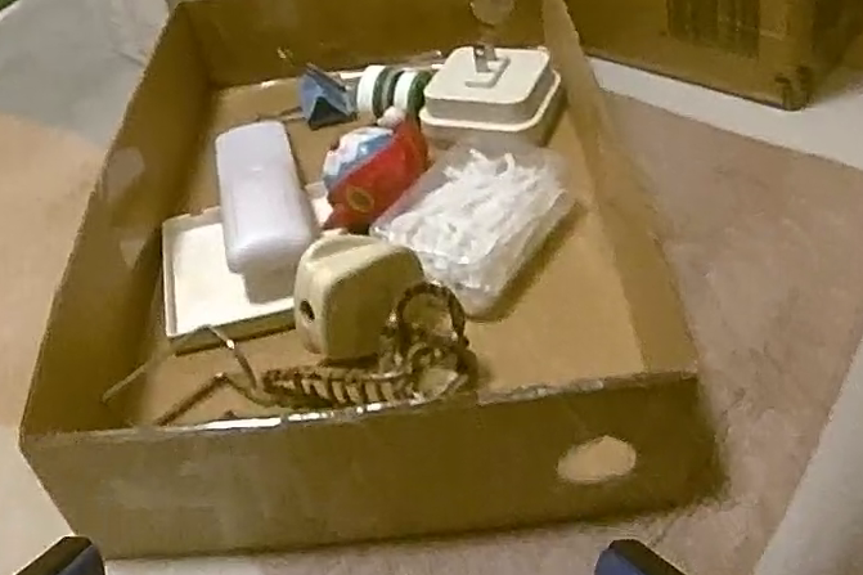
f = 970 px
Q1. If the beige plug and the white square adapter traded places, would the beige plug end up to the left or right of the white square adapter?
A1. right

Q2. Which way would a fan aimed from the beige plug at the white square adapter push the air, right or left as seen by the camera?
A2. right

